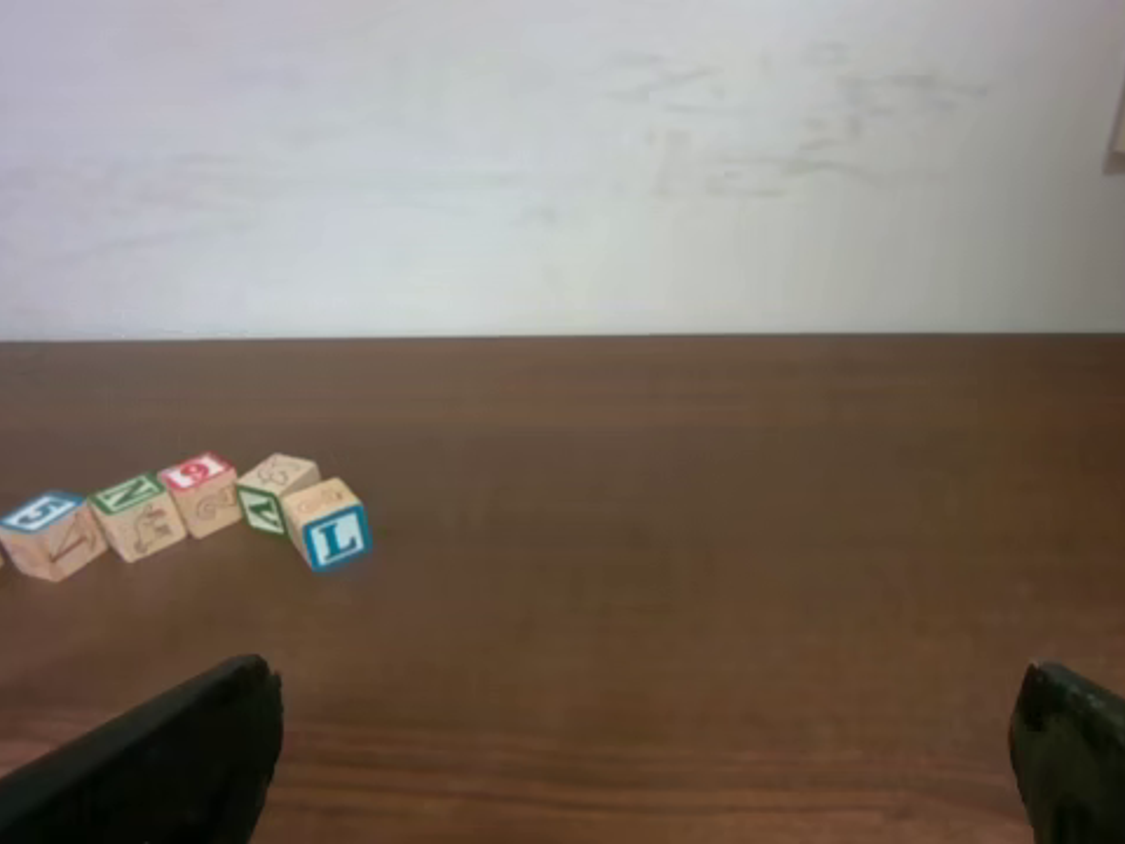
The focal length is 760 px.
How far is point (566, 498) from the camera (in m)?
0.43
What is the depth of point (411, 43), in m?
0.54
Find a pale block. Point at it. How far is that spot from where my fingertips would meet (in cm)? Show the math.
Where the fingertips would meet: pixel (640, 698), depth ≈ 9.5 cm
Pale block: pixel (205, 479), depth ≈ 40.4 cm
Forward = object depth − fingertip depth = 40.4 − 9.5 = 30.9 cm
Right of the fingertips ≈ -23.4 cm
Down from the fingertips ≈ -0.3 cm
Distance = √(forward² + right² + down²) = √(30.9² + (-23.4)² + (-0.3)²) = 38.8 cm
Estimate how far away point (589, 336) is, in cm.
64.2
